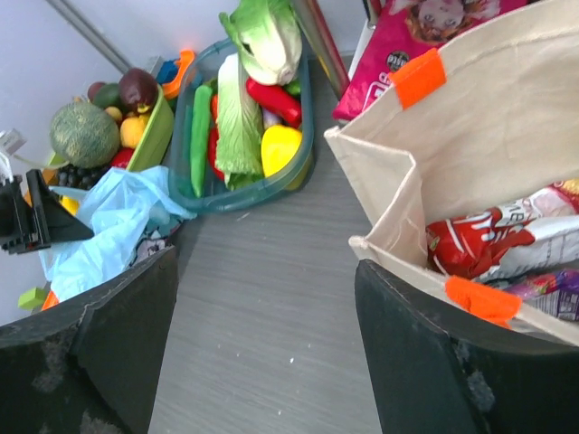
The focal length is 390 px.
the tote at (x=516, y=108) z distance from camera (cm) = 34.8
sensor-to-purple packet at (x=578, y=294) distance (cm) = 30.7
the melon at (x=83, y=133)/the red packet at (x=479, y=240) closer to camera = red packet
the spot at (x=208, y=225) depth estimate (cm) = 65.5
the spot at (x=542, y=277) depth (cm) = 32.6
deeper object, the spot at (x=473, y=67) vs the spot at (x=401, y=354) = spot at (x=473, y=67)
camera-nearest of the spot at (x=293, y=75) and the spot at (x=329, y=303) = spot at (x=329, y=303)
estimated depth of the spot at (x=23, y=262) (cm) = 80.6
